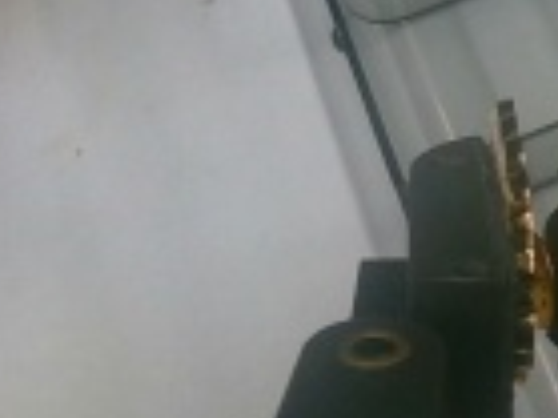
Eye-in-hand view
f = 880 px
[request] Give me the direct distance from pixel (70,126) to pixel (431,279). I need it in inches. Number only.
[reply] 7.4
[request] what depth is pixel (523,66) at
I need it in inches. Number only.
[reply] 8.3
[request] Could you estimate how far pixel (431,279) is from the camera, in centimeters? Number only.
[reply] 8.0
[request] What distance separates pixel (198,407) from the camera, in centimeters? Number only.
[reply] 20.5
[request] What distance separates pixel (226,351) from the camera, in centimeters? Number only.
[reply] 20.8
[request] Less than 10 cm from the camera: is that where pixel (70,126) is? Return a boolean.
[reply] False
